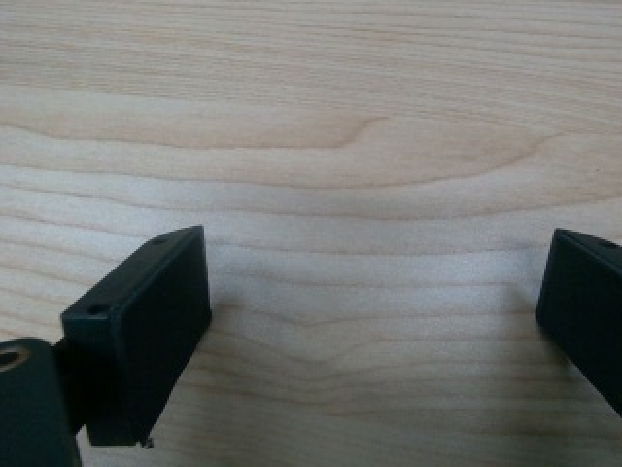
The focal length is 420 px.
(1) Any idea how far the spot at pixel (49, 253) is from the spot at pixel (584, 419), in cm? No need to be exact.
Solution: 14 cm
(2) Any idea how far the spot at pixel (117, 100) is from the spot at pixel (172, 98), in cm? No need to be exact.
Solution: 2 cm
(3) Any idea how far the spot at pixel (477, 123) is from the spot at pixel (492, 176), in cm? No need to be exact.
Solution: 2 cm
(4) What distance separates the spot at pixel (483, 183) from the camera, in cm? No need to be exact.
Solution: 12 cm
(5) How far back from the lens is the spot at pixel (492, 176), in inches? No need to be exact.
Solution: 5 in
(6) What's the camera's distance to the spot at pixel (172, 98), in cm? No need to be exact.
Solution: 14 cm
